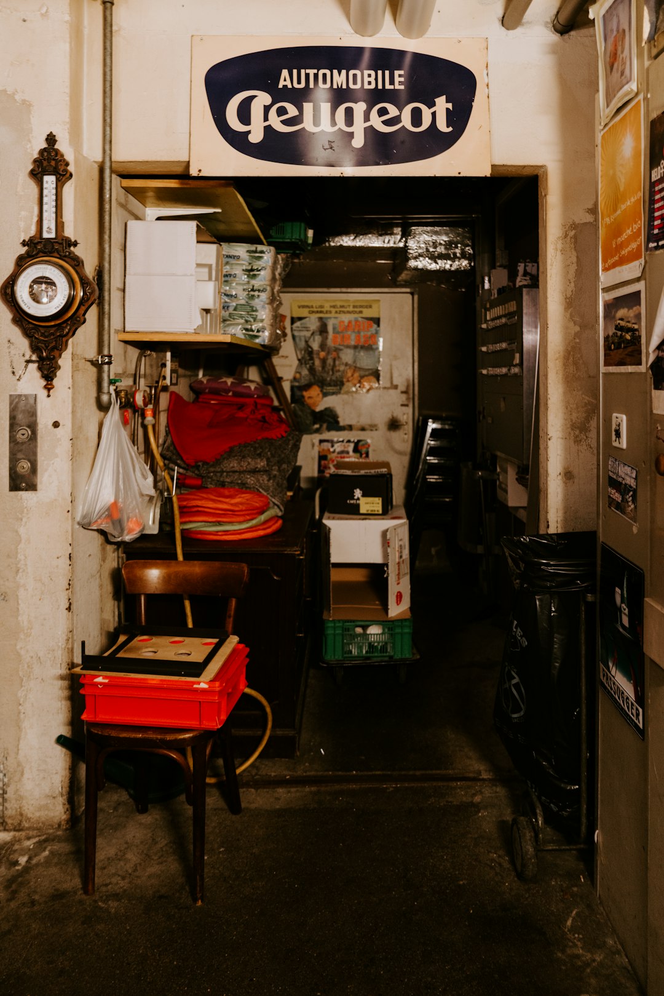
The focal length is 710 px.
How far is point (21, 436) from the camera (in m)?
2.395
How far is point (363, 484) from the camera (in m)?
3.621
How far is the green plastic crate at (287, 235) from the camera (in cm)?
378.1
